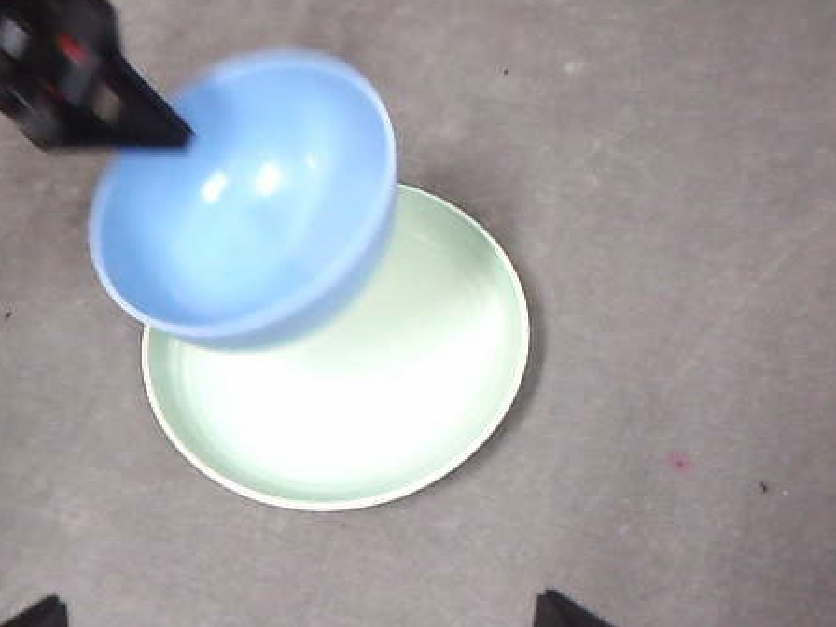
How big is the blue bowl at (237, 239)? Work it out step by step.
Real size ≈ 14.3 cm
Opposite edges: (143, 322), (371, 88)
Size in pixels = √((371 − 143)² + (322 − 88)²) = 327 px
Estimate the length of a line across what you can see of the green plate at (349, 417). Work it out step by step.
Real size ≈ 18.9 cm
Opposite edges: (191, 460), (517, 278)
Size in pixels = √((517 − 191)² + (460 − 278)²) = 373 px
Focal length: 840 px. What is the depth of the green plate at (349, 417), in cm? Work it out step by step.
Depth = focal length × real size / size in pixels = 840 × 18.9 / 373 = 42.6 cm
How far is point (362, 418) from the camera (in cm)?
43.2
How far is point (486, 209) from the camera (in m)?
0.49
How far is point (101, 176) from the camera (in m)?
0.54
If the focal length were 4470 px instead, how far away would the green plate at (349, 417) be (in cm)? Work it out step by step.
Depth = focal length × real size / size in pixels = 4470 × 18.9 / 373 = 226.5 cm
